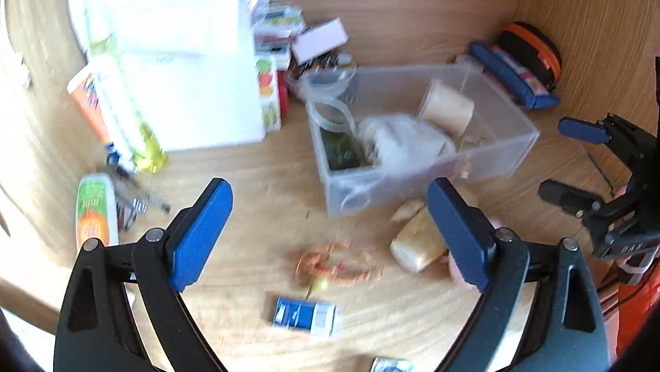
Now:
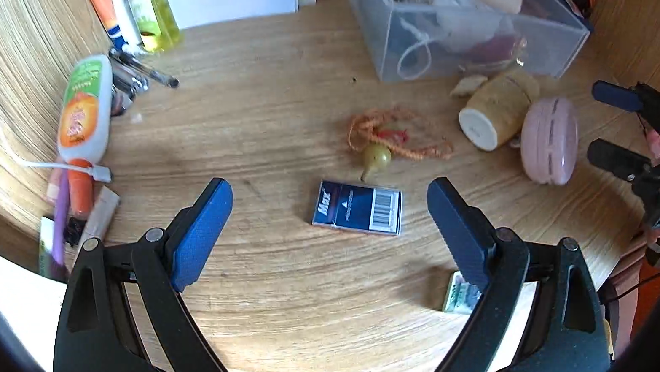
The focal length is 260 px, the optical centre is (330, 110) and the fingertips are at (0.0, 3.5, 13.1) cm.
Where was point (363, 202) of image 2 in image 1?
[307, 313]
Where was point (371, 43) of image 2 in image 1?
[322, 181]
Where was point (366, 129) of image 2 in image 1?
[309, 266]
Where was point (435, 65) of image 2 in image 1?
[377, 197]
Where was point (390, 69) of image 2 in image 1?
[334, 209]
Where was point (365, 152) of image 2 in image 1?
[309, 280]
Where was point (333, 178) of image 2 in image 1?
[287, 295]
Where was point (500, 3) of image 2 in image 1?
[449, 117]
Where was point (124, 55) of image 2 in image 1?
[120, 169]
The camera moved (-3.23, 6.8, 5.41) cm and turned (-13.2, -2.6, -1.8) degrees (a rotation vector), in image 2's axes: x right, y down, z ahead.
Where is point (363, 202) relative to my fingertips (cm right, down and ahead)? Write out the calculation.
Match in image 1: (307, 313)
Lens distortion: too large to triangulate
Depth ≈ 13.5 cm
Right of the camera ≈ 1.8 cm
Down from the camera ≈ 5.0 cm
Offset = (right, down, depth) − fingertips = (1.8, 5.0, 13.5) − (0.0, 3.5, 13.1) = (1.8, 1.5, 0.4) cm
Between the fingers? maybe
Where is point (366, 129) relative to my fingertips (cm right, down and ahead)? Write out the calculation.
Match in image 1: (309, 266)
Lens distortion: too large to triangulate
Depth ≈ 15.5 cm
Right of the camera = (x − centre x) × depth ÷ focal length = (366 − 330) × 15.5 ÷ 260 = 2.1 cm
Down from the camera = (y − centre y) × depth ÷ focal length = (129 − 110) × 15.5 ÷ 260 = 1.1 cm
Offset = (right, down, depth) − fingertips = (2.1, 1.1, 15.5) − (0.0, 3.5, 13.1) = (2.1, -2.4, 2.4) cm
Between the fingers? no
